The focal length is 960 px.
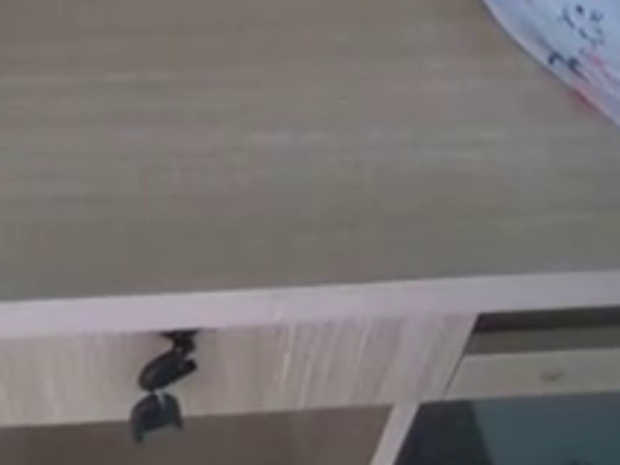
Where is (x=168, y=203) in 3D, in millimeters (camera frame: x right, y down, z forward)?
(-63, -12, 417)

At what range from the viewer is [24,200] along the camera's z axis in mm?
409

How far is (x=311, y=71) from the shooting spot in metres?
0.47

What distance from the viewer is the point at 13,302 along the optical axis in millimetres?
380

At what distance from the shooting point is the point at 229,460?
921mm

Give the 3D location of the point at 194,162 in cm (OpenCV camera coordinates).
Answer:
(-5.4, -3.1, 43.2)

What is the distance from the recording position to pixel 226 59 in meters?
0.47

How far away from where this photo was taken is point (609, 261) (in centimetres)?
42.6

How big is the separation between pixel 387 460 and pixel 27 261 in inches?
11.86

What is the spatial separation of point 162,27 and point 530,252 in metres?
0.21

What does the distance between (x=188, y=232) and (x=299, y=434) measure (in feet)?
1.71

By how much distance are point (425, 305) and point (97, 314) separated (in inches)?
5.39

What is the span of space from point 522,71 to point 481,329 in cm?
12.8

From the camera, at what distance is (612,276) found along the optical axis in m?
0.42

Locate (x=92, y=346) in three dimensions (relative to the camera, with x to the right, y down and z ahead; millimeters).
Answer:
(-99, 52, 430)

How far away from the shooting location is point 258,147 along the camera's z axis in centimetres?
44.1

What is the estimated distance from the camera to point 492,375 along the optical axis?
51.4 cm
